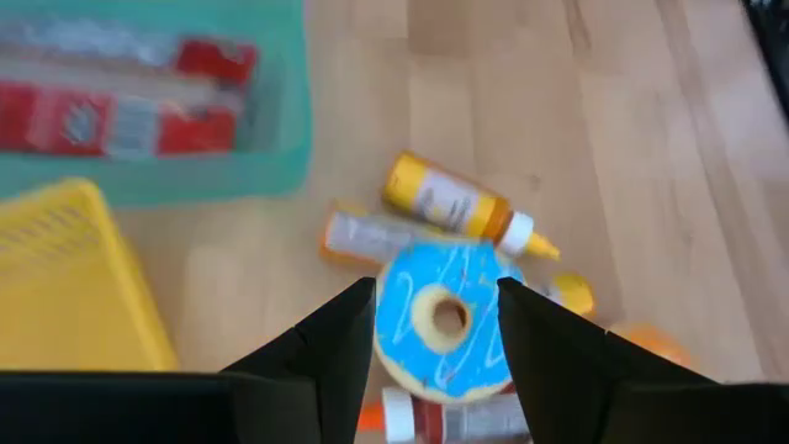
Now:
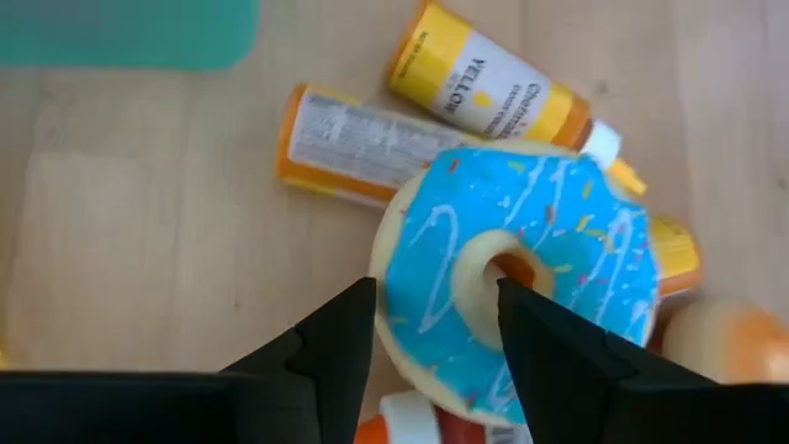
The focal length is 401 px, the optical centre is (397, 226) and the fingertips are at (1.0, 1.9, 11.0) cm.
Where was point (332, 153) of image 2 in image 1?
[350, 245]
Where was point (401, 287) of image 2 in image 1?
[383, 318]
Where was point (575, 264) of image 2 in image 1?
[479, 302]
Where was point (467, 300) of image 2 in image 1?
[422, 324]
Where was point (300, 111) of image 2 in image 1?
[331, 221]
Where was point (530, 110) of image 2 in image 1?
[467, 213]
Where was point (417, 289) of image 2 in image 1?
[391, 319]
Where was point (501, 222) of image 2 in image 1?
[436, 280]
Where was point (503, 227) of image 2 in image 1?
[437, 283]
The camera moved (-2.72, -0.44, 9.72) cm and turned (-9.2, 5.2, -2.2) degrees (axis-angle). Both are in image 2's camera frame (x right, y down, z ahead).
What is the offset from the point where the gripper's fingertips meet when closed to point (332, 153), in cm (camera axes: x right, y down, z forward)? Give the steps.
In image 1: (350, 245)
Lens distortion: small
Without the rotation = (350, 245) rotated by (9.2, -5.2, 2.2) degrees = (313, 178)
Disparity in y = 178 - 153 = 25 px
Pixels from centre = 178 - 226 = -48 px
Depth = (focal length * move down - pixels from centre * move ahead) / disparity = (401 * (-0.44) - (-48) * 9.72) / 25 = (-176.44 - (-466.56)) / 25 = 290.12 / 25 = 11.6 cm
Right of the camera = (x - centre x) * depth / focal length = (332 - 397) * 11.6 / 401 = -1.9 cm
Down from the camera = (y - centre y) * depth / focal length = (153 - 226) * 11.6 / 401 = -2.1 cm
Offset = (right, down, depth) - fingertips = (-1.9, -2.1, 11.6) - (1.0, 1.9, 11.0) = (-2.9, -4.0, 0.6) cm
If I closed now, would that point be between the fingertips? no
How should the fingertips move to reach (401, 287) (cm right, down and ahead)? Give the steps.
In image 1: (383, 318)
Lens distortion: small
Without the rotation = (383, 318) rotated by (9.2, -5.2, 2.2) degrees = (345, 251)
Disparity in x = 345 - 401 = -56 px
Pixels from centre = 345 - 397 = -52 px
Depth = (focal length * move right - pixels from centre * move ahead) / disparity = (401 * (-2.72) - (-52) * 9.72) / (-56) = (-1090.72 - (-505.44)) / (-56) = -585.28 / (-56) = 10.5 cm
Right of the camera = (x - centre x) * depth / focal length = (401 - 397) * 10.5 / 401 = 0.1 cm
Down from the camera = (y - centre y) * depth / focal length = (287 - 226) * 10.5 / 401 = 1.6 cm
Offset = (right, down, depth) - fingertips = (0.1, 1.6, 10.5) - (1.0, 1.9, 11.0) = (-0.9, -0.3, -0.5) cm
If I closed now, would that point be between the fingertips? yes
